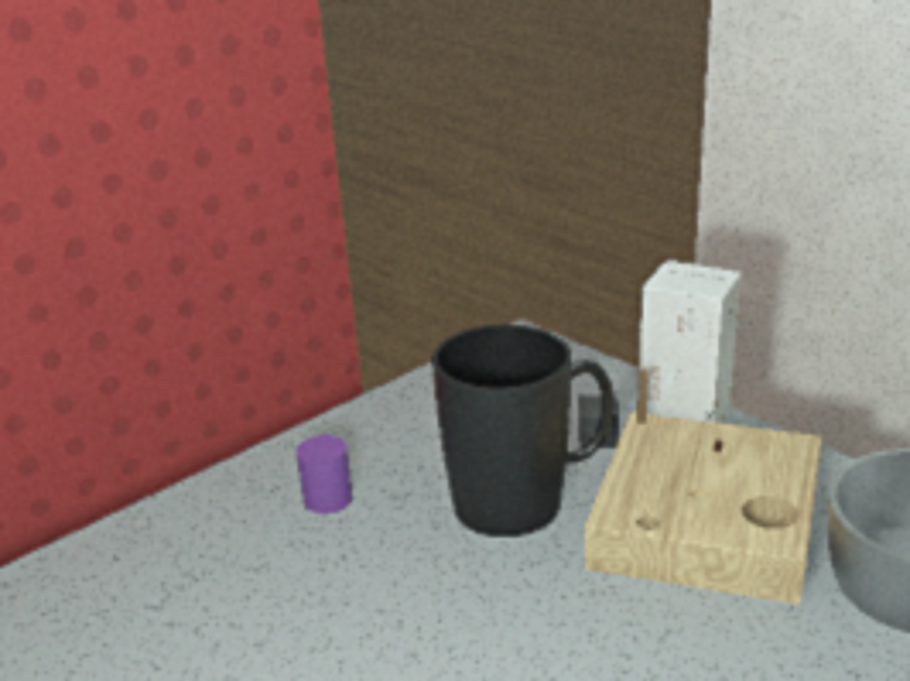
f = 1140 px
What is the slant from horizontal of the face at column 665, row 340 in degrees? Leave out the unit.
90
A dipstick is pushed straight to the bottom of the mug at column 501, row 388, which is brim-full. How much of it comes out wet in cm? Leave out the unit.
12.4
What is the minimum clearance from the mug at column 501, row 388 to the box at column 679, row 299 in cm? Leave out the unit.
5.7
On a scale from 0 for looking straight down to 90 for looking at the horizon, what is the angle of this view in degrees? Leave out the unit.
63
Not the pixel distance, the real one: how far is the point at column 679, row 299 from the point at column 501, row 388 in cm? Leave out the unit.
17.5
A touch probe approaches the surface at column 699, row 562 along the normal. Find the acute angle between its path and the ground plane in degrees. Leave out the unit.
1
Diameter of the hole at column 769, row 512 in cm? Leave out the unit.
3.8
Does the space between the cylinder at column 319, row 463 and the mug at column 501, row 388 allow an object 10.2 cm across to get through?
Nope.
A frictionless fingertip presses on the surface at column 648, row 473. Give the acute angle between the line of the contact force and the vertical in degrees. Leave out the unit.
0
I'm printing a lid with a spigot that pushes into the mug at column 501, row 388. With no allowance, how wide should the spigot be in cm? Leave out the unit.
8.9
